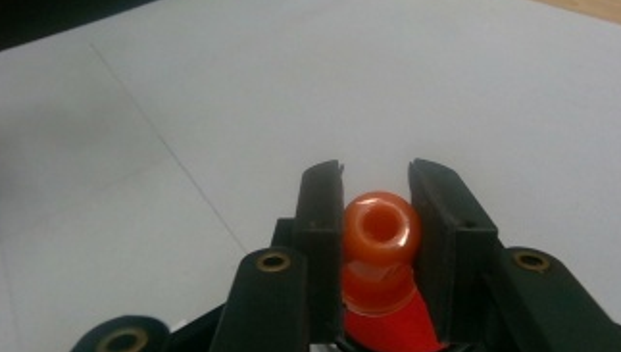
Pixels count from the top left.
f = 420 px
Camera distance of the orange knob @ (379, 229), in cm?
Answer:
9.0 cm
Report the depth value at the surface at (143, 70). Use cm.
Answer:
32.8 cm
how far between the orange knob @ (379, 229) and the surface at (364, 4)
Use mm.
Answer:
312 mm
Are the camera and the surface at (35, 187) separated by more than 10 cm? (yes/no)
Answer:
Yes
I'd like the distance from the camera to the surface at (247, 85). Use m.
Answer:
0.291 m
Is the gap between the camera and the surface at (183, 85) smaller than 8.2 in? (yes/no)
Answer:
No
